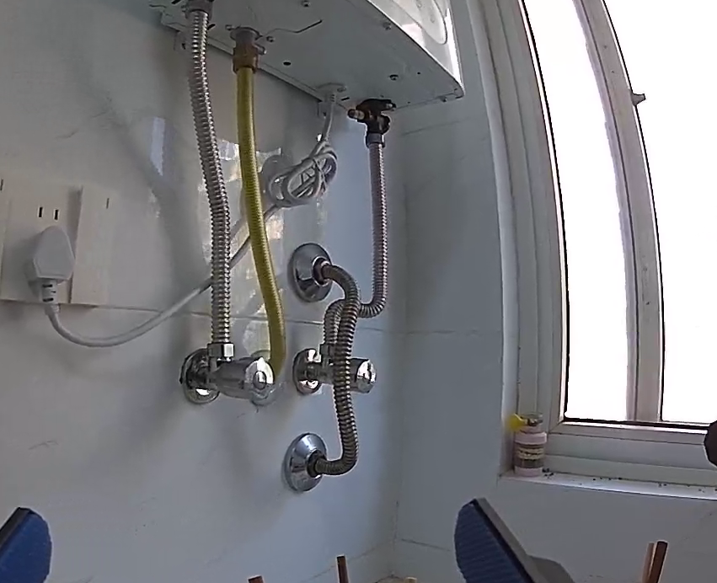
Seen from the camera, the point at (534, 186) lies at a depth of 73 cm.
The point at (302, 53) and the point at (608, 434) are 59 cm apart.
Measured in 3D, the distance from the point at (534, 186) to the point at (79, 202) is 61 cm.
